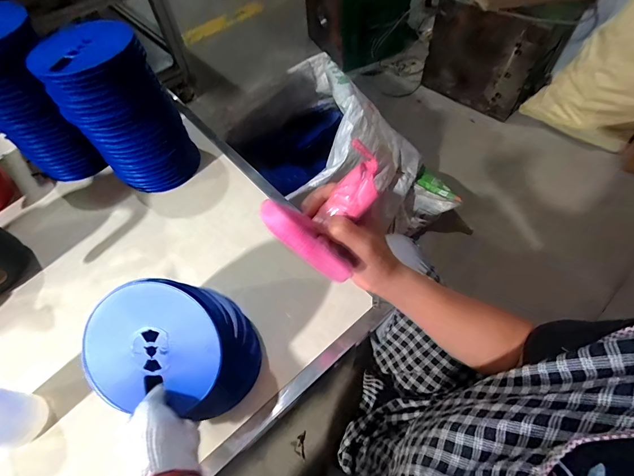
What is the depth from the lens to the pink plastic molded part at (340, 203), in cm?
33.7
